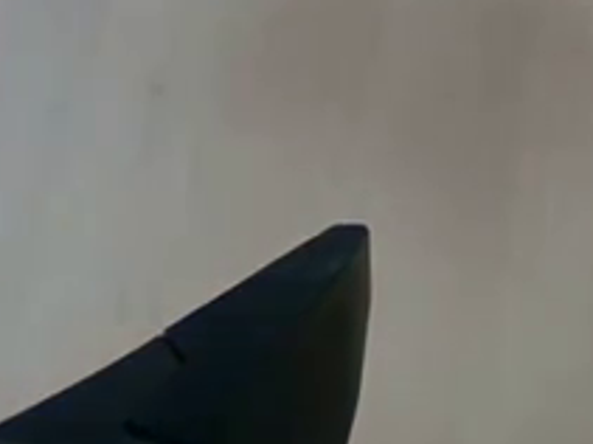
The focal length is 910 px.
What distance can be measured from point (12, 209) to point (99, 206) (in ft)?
0.097

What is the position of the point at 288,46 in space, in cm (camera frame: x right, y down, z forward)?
(-0.2, -5.5, 28.9)

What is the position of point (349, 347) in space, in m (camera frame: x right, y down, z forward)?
(0.006, 0.013, 0.096)

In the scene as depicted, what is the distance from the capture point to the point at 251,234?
11.03 inches

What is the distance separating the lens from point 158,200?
0.293 metres

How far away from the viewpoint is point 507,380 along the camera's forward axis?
0.809 ft

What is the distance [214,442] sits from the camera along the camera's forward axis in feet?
0.217

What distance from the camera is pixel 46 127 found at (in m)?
0.312

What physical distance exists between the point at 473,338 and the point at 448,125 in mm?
63

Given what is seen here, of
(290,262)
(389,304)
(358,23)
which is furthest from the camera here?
(358,23)

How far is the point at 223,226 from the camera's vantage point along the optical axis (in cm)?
28.4

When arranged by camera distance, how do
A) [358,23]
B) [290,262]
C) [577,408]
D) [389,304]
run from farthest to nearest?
[358,23] → [389,304] → [577,408] → [290,262]

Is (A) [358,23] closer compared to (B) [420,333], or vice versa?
(B) [420,333]

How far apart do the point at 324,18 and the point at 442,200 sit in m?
0.071

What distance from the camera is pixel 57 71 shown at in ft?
1.032

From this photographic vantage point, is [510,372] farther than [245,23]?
No

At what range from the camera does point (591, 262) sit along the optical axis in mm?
244

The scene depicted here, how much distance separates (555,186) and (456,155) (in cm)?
3.0

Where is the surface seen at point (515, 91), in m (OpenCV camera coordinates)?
(0.065, -0.038, 0.261)

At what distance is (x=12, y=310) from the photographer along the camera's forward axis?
0.988 feet

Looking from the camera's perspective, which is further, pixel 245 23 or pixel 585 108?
pixel 245 23

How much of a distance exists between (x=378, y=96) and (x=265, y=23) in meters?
0.046

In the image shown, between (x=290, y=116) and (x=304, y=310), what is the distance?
203 mm
